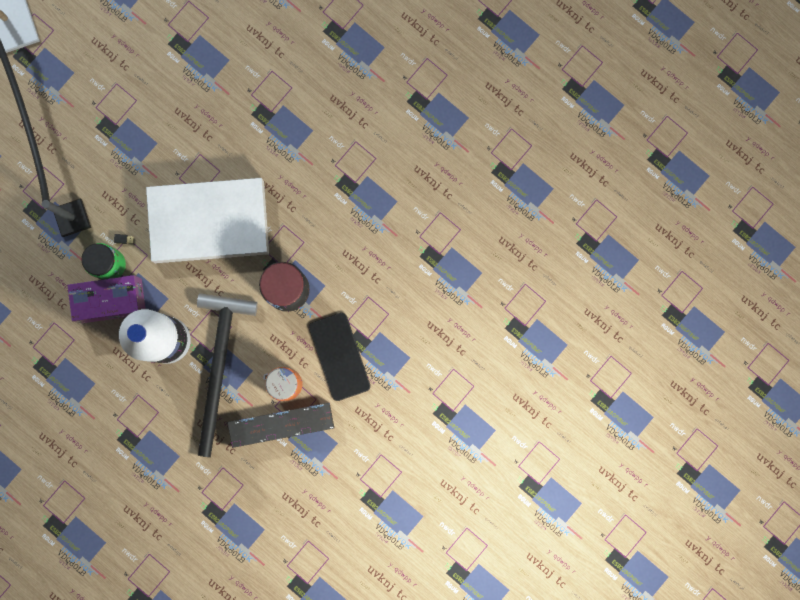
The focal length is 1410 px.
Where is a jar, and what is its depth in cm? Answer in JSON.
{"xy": [283, 384], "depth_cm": 252.9}
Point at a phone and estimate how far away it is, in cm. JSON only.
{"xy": [339, 356], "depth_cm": 263.8}
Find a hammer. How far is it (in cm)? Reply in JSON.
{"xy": [218, 359], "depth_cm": 262.1}
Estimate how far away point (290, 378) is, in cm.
253.0
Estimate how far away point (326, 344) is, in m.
2.640
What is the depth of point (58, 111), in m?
2.679
